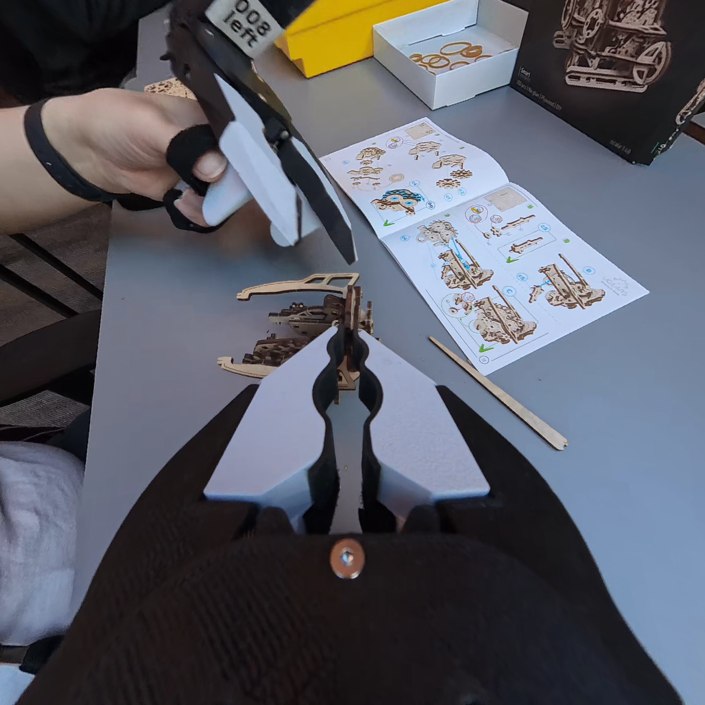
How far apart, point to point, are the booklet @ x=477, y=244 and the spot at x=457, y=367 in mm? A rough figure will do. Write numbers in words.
one hundred seventeen millimetres
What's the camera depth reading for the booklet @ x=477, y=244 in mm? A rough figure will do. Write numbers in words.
two hundred fifty-two millimetres
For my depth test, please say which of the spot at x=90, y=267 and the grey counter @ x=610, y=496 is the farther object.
the spot at x=90, y=267
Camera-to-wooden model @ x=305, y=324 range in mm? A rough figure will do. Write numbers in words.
one hundred seventy-eight millimetres
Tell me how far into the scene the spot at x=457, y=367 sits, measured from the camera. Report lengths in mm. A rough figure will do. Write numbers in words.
two hundred six millimetres
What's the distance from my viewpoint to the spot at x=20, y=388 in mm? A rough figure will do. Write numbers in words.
three hundred seventy-three millimetres
